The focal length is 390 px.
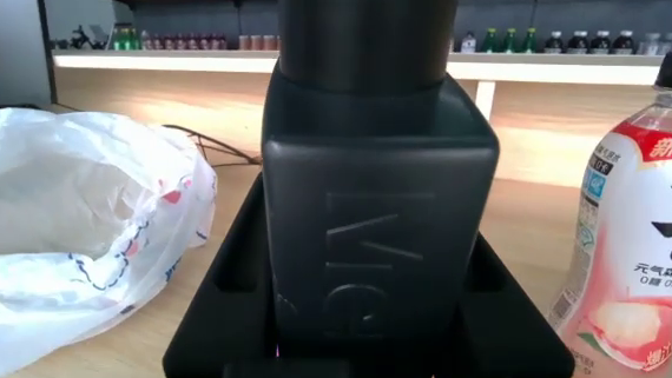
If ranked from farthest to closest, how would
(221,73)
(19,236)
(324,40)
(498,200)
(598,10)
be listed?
1. (598,10)
2. (221,73)
3. (498,200)
4. (19,236)
5. (324,40)

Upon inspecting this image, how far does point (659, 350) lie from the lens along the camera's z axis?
0.230 meters

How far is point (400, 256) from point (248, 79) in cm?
64.7

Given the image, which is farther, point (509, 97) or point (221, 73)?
point (221, 73)

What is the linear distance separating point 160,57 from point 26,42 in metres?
0.253

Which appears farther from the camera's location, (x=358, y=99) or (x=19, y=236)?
(x=19, y=236)

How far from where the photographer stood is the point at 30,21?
2.051ft

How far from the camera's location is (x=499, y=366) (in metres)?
0.067

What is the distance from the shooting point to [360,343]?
0.078 metres

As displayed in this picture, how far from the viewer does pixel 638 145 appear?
0.205m

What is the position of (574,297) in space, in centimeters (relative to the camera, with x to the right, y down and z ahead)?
(15.0, 6.9, 24.9)

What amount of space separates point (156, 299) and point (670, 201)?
367mm

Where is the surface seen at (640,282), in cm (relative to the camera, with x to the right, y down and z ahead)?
(16.4, 5.0, 21.5)

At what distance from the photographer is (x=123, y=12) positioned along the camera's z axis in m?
2.119

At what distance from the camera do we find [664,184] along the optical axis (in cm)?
19.7

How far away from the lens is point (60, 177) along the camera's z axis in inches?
17.15

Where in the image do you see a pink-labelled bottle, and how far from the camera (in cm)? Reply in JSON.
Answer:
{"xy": [638, 262], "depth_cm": 21.2}

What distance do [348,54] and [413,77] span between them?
0.039 feet
